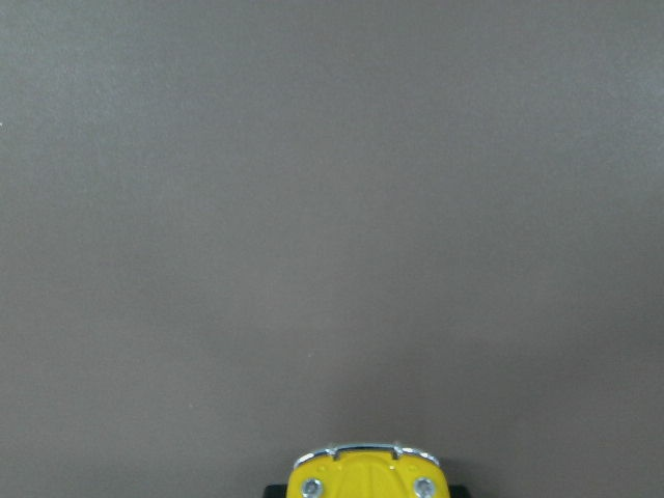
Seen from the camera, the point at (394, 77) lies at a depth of 178 millimetres.
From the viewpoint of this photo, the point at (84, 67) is 184 millimetres away.
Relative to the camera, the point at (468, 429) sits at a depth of 173 millimetres.
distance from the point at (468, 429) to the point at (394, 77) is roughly 131 millimetres
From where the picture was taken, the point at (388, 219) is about 177 millimetres away.
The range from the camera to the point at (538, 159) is 175 millimetres.
